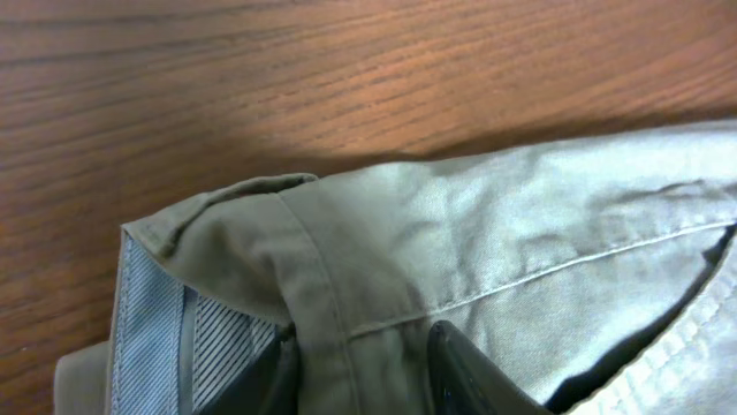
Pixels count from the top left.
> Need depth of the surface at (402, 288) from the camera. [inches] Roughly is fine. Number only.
4
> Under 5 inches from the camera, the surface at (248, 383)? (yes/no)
yes
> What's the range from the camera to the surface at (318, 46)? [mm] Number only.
143
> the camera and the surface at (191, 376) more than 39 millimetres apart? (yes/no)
yes
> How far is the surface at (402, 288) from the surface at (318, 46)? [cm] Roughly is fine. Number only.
10
